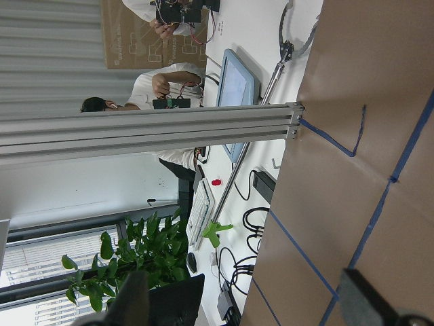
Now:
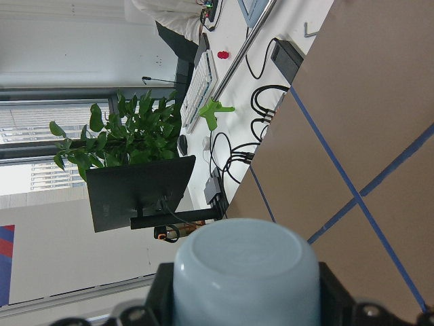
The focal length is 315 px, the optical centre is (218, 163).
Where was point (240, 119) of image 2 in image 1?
[239, 234]
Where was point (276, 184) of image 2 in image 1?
[276, 292]
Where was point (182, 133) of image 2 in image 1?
[189, 251]
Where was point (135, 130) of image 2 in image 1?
[145, 251]
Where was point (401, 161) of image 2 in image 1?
[354, 263]
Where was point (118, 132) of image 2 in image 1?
[128, 256]
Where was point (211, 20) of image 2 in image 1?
[203, 155]
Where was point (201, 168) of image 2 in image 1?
[211, 284]
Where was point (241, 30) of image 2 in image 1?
[227, 164]
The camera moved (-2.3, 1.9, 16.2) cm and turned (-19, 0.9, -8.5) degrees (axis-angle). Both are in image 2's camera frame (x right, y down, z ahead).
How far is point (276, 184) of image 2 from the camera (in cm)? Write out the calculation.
Same point in image 1: (276, 292)
Lens distortion: small
Corrected for the turn = (276, 292) rotated by (19, -0.9, 8.5) degrees = (256, 187)
Disparity in x = 256 - 276 = -20 px
Pixels from centre = 256 - 218 = 38 px
Depth = (focal length × move right - pixels from centre × move ahead) / disparity = (315 × (-2.3) - 38 × 16.2) / (-20) = (-724.5 - 615.6) / (-20) = -1340.1 / (-20) = 67.0 cm
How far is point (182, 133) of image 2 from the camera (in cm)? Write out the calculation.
Same point in image 1: (189, 251)
Lens distortion: small
Corrected for the turn = (189, 251) rotated by (19, -0.9, 8.5) degrees = (180, 139)
Disparity in y = 139 - 133 = 6 px, too small to triangulate
Depth by eye ≈ 158.2 cm
